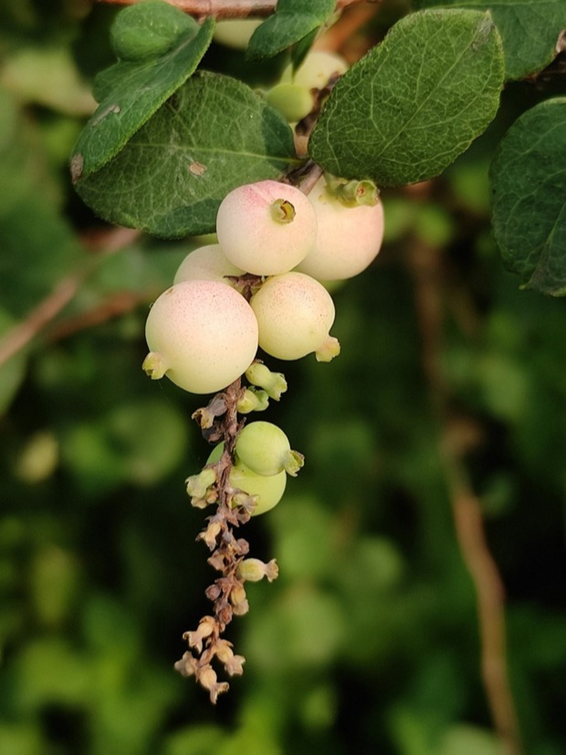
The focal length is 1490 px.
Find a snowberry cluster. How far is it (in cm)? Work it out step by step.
Location: (226, 353)
Endpoints: (191, 674), (286, 183)
Span in pixels = sqrt((286 - 191)^2 + (674 - 183)^2) = 500 px
Real span: about 5.2 cm
Distance from the camera = focal length * real span / span in pixels = 1490 * 5.2 / 500 = 15.5 cm
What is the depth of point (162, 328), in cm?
15.1
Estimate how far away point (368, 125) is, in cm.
16.4
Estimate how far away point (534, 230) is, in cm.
17.3
